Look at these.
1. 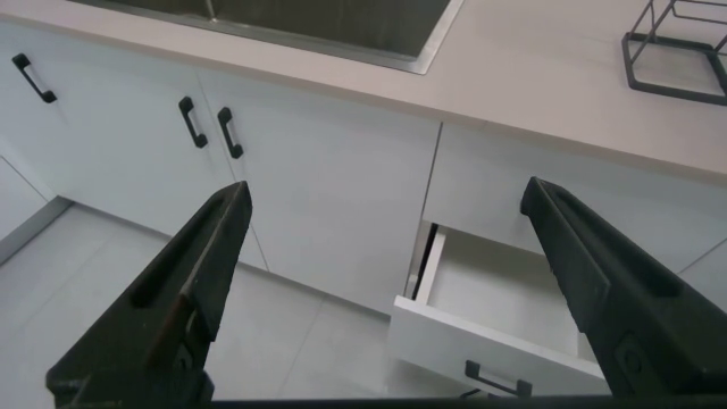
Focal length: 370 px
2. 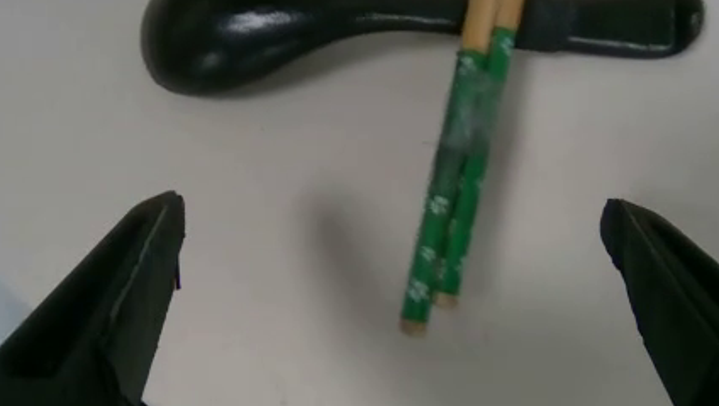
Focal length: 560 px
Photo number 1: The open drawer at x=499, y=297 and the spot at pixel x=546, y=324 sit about 10 centimetres from each other.
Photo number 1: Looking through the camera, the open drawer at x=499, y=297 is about 73 centimetres away.
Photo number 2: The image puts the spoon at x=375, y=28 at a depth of 19 centimetres.
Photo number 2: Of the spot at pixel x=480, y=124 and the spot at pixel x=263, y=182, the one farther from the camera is the spot at pixel x=263, y=182.
